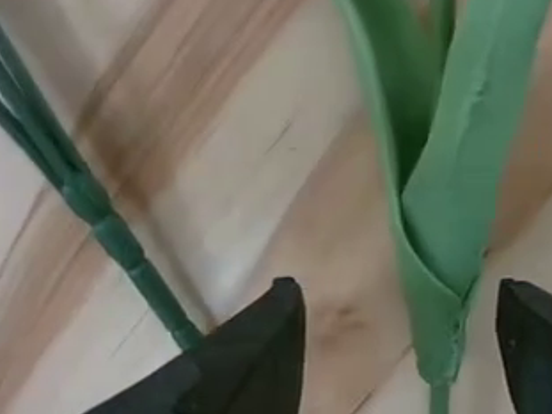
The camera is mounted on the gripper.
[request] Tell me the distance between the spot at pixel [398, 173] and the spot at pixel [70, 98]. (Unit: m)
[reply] roughly 0.068 m
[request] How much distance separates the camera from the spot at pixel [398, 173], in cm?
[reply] roughly 10.2 cm
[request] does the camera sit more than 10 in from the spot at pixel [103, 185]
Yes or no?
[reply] no
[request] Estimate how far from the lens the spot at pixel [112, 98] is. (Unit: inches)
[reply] roughly 4.8 in
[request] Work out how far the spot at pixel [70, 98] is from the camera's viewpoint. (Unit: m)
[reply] roughly 0.122 m
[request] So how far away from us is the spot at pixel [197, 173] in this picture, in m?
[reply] roughly 0.125 m
